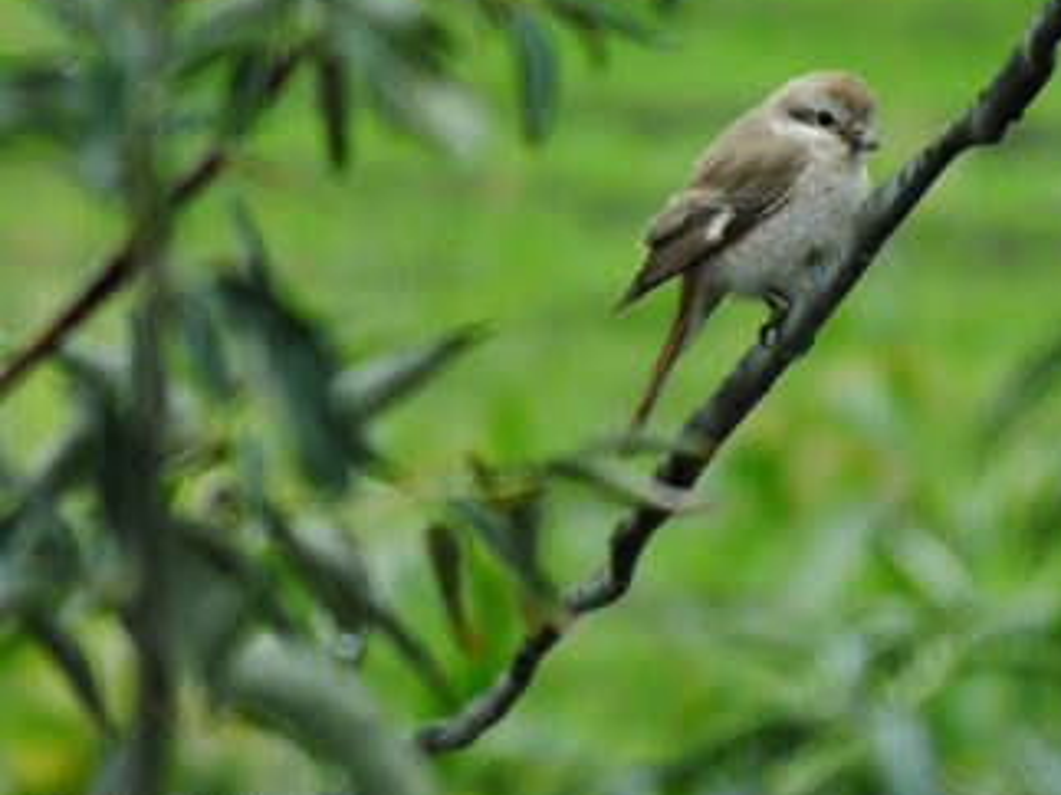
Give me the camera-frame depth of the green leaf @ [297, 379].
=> 116.5 cm.
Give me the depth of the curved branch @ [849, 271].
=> 117.7 cm.
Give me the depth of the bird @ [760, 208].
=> 141.9 cm.
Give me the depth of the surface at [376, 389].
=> 132.9 cm.
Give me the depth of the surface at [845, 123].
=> 146.6 cm.
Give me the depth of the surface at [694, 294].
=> 144.3 cm.
